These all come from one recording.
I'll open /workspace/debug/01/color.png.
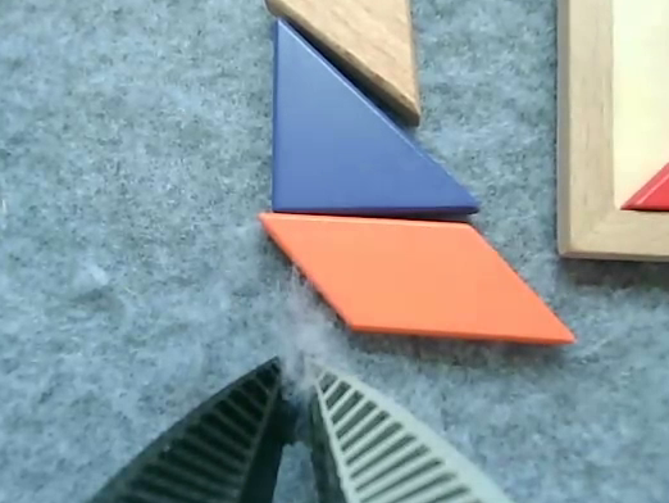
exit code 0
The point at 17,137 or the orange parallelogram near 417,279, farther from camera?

The point at 17,137

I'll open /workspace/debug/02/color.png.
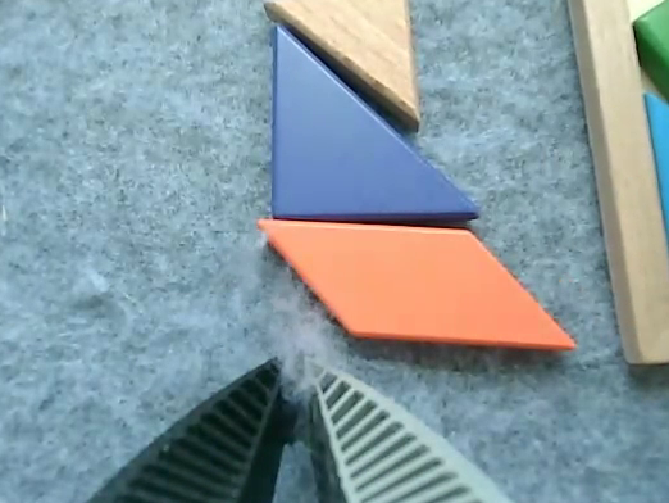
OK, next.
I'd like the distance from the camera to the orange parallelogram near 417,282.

4.9 inches

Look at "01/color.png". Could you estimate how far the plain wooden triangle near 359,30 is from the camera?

5.3 inches

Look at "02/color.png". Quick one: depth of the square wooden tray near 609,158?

5.1 inches

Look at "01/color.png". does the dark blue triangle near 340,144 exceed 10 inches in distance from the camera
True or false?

False

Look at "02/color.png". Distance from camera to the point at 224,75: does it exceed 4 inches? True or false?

True

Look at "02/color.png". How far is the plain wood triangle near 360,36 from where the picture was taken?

5.3 inches

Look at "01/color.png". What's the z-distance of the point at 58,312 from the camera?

5.4 inches

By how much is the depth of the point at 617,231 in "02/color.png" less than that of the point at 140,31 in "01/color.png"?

0.8 inches

